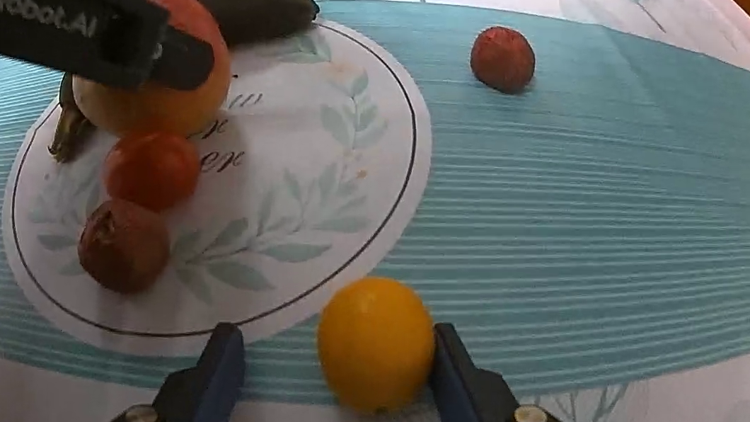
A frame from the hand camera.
Q1. To drag the tomato seen at (153, 168) away from the centre of the photo, which way should it be pulled, left or right?
A1. left

Q2. Measuring how far the tomato seen at (153, 168) is from the yellow fruit seen at (373, 331), with the tape's end hooked on the yellow fruit seen at (373, 331), which way does the tape run across the photo: left or right?
A2. left

